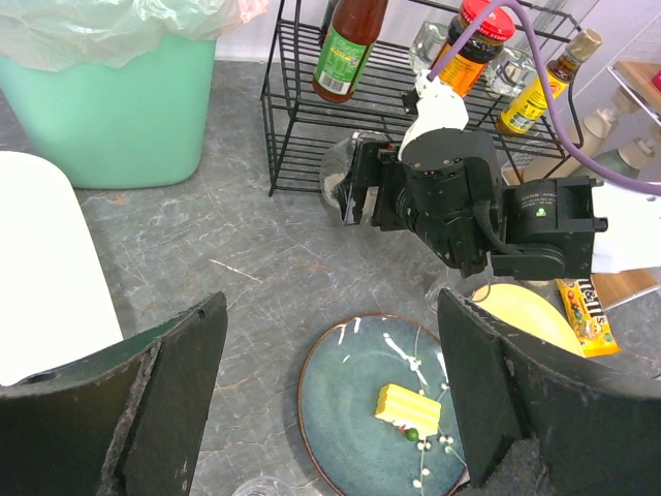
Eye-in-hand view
- Which way is the red-lidded jar located at (465, 69), left or right of the gripper jaws?
= right
- What's the distance from the claw tips to the round teal glazed plate located at (362, 454) (millimetres)?
= 340
- remaining end effector advance to the red-lidded jar located at (465, 69) (millimetres)?
= 370
